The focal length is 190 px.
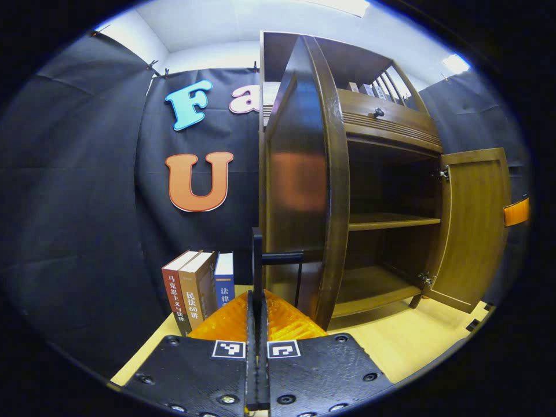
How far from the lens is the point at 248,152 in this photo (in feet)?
2.523

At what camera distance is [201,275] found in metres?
0.353

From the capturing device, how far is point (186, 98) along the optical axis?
2.302 ft

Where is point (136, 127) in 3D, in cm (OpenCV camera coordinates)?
(-65.7, -44.8, 61.0)

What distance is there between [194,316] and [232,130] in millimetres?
813

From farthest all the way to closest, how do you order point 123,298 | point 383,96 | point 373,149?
point 383,96, point 123,298, point 373,149

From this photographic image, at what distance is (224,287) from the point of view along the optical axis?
330 mm

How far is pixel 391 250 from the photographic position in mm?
670

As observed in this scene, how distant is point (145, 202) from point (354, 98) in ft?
3.003

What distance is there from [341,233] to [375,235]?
28.88 inches

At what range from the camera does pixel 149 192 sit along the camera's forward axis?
2.278ft

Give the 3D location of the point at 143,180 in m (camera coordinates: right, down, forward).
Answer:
(-0.614, -0.152, 0.679)

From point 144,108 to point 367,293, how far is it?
52.78 inches

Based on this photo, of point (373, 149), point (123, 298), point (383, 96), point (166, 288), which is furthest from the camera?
point (383, 96)

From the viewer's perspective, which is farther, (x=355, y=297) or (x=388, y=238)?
(x=388, y=238)

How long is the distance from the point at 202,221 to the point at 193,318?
50.7 centimetres

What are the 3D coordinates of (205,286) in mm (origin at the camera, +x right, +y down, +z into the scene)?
(-162, 206, 368)

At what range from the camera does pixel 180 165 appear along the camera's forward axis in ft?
2.366

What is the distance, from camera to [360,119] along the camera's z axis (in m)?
0.345

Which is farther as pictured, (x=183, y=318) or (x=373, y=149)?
(x=373, y=149)

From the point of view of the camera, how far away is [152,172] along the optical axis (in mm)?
691

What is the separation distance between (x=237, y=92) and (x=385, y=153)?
753 millimetres

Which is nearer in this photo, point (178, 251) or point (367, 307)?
point (367, 307)
